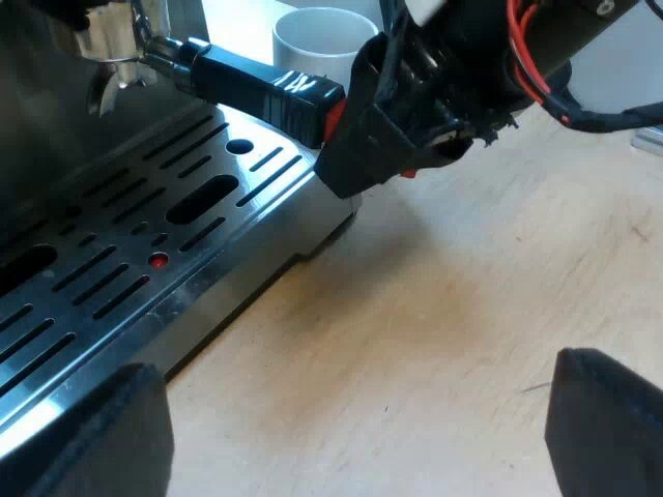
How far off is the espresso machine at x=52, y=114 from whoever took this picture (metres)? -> Approximately 0.363 metres.
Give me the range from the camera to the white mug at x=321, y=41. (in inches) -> Looks like 20.2 inches.
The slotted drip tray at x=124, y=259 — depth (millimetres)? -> Its depth is about 348 millimetres.
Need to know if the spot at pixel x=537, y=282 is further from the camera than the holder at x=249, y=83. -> Yes.
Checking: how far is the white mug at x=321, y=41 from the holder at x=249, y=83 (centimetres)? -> About 24.6 centimetres apart.
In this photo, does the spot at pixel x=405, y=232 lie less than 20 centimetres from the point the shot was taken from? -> No.
